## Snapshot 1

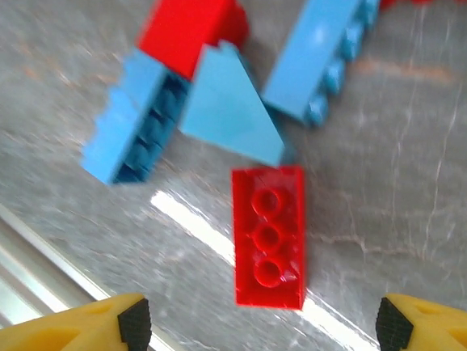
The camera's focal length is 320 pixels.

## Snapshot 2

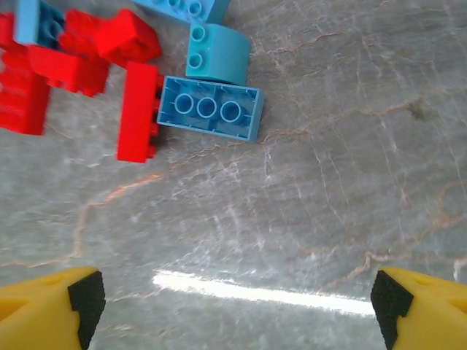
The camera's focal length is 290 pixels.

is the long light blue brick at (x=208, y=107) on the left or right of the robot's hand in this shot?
left
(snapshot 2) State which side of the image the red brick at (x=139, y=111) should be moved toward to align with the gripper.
right
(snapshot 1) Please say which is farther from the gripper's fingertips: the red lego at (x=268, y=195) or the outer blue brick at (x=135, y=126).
the outer blue brick
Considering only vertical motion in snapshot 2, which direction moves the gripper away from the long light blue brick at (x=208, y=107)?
down
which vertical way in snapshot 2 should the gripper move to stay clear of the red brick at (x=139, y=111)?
down
